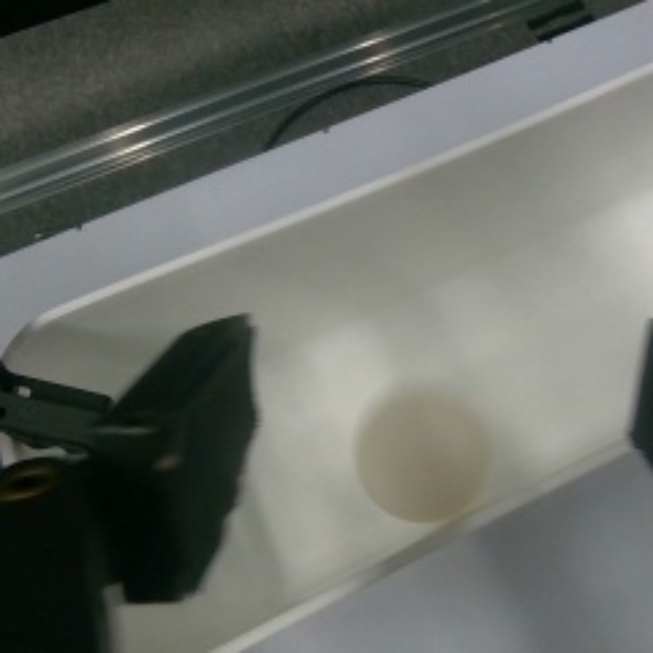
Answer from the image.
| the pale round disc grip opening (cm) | 5.3 |
